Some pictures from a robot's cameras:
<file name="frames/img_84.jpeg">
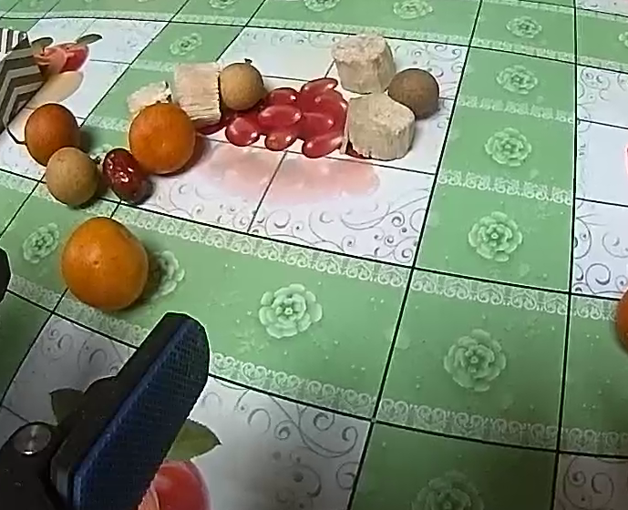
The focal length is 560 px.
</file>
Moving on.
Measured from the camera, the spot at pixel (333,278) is 20.7 cm away.
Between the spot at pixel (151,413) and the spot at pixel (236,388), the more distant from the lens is the spot at pixel (236,388).
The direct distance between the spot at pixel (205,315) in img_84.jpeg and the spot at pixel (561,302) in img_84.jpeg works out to 12.8 cm.
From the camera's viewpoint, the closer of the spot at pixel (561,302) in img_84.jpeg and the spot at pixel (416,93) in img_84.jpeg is the spot at pixel (561,302) in img_84.jpeg.
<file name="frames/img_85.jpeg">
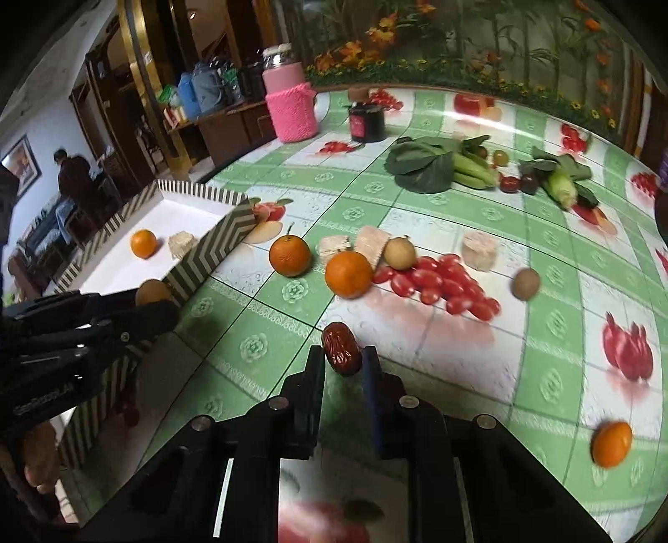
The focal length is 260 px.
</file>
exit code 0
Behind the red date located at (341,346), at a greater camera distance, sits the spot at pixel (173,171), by 169.3 cm.
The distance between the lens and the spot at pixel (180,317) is 18.7 cm.
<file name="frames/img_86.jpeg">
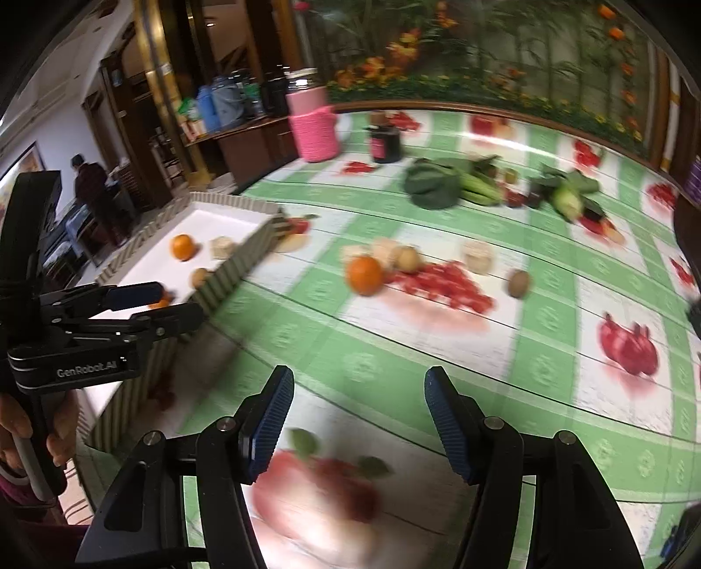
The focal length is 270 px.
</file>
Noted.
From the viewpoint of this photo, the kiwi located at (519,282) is 18.6 cm away.
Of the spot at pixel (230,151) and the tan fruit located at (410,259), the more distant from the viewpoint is the spot at pixel (230,151).
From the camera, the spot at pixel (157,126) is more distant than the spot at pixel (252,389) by 257.5 cm.
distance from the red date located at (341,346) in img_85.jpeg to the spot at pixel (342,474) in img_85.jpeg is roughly 7.0 cm
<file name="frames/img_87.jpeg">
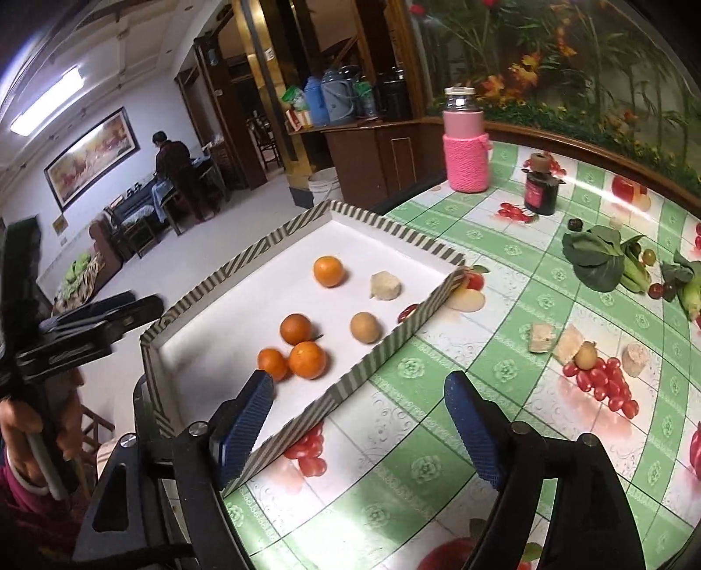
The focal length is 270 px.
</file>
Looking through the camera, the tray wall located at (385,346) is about 21.1 cm away.
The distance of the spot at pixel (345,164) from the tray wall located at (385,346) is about 158.7 cm.
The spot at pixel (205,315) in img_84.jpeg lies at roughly 20.6 cm from the camera.
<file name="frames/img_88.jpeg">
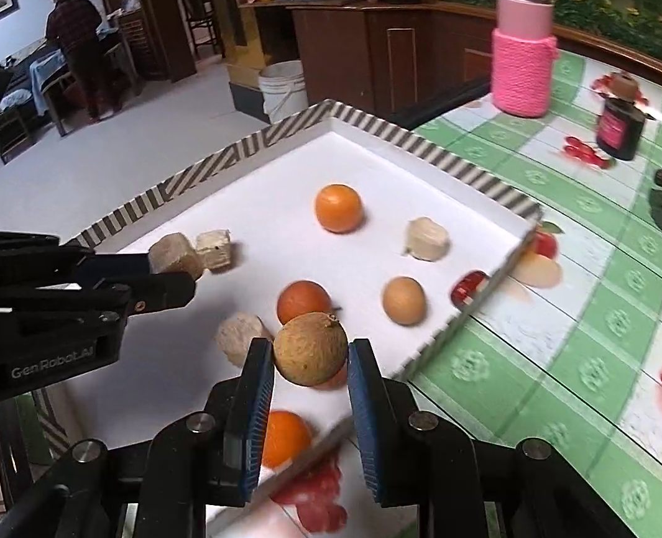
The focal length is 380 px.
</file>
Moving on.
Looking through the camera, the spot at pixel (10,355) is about 8.2 cm away.
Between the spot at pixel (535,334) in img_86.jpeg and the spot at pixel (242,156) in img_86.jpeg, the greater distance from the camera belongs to the spot at pixel (242,156) in img_86.jpeg.
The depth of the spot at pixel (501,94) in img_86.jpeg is 76.8 cm.
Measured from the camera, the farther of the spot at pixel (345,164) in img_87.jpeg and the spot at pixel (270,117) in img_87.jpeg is the spot at pixel (270,117) in img_87.jpeg.
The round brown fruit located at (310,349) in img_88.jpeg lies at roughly 11.1 cm from the camera.
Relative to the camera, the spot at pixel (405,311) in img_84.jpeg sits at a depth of 19.5 cm.
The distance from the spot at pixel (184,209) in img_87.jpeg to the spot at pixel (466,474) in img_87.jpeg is 414.2 cm.
